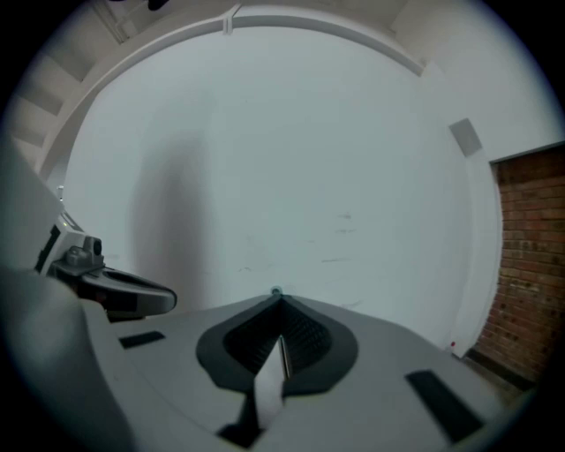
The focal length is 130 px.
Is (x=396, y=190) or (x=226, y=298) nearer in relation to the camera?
(x=226, y=298)

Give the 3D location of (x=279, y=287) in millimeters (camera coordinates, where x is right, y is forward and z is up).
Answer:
(-8, 249, -122)

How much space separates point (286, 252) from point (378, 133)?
15.95 inches

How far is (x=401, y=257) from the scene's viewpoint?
278 millimetres

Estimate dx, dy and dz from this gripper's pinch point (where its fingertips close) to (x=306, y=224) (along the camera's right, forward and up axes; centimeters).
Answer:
(5.2, 15.2, 5.5)

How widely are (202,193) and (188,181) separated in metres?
0.05

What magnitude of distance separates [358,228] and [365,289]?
145 millimetres

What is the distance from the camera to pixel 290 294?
250 millimetres

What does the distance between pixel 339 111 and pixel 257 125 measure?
22.1 cm

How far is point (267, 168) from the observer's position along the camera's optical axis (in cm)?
25.5

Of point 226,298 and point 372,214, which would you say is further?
point 372,214

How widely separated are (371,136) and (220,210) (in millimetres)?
416

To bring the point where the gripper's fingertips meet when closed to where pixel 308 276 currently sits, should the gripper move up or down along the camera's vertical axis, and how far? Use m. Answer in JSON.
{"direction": "down", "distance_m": 0.050}

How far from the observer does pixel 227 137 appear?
0.25 meters

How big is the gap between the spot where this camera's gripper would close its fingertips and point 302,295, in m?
0.18

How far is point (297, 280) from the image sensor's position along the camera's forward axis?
253 mm

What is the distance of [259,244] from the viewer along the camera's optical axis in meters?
0.25

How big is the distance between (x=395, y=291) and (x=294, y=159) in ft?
1.39

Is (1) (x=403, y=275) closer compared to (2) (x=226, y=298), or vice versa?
(2) (x=226, y=298)

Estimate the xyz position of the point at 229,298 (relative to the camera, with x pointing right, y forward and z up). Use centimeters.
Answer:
(-10.8, 23.9, -14.8)

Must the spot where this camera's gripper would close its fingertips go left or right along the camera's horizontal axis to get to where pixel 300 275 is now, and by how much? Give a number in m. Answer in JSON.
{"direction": "right", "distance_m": 0.041}

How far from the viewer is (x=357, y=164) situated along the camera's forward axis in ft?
0.89

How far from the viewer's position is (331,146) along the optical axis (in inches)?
10.54

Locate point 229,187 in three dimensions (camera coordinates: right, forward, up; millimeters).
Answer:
(-106, 247, 75)

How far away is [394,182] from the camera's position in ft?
0.92
